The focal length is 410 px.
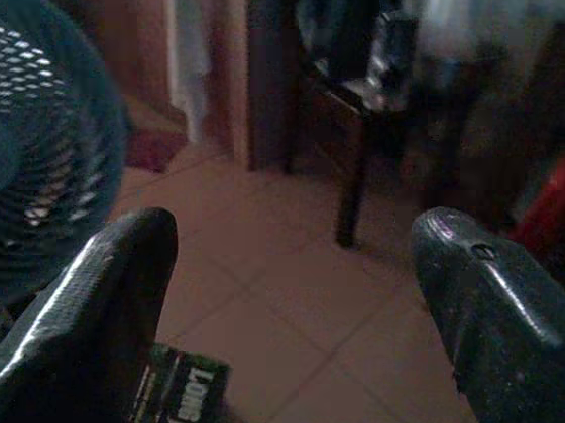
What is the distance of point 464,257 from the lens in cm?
8.0

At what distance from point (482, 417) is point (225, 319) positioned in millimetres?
887

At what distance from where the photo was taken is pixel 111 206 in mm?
354

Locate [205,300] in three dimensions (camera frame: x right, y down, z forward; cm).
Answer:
(-17.9, 20.6, 94.8)

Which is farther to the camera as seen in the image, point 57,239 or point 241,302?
point 241,302

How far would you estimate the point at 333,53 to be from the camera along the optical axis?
1.052 meters

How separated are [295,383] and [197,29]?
98.8 centimetres

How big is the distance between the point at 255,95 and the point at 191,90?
0.221 m

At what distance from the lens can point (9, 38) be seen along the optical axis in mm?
277

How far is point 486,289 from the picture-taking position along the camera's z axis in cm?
7.2

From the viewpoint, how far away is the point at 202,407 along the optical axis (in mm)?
670

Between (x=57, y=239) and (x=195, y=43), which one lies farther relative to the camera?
(x=195, y=43)

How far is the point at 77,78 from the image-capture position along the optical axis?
12.46 inches

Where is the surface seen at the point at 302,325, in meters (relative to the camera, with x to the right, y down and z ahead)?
(0.043, 0.256, 0.924)

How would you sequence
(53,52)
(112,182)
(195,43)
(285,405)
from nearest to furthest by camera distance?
1. (53,52)
2. (112,182)
3. (285,405)
4. (195,43)

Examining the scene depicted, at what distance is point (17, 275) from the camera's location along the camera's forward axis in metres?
0.307

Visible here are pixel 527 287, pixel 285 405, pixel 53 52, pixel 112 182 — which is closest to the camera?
pixel 527 287

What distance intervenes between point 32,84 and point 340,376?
2.539 feet

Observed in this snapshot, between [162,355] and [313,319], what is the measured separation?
359mm

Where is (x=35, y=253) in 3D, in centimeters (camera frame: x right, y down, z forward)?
(-19.4, 3.3, 31.6)

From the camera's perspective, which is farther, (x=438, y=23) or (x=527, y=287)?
(x=438, y=23)

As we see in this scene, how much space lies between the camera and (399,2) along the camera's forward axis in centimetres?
95.8
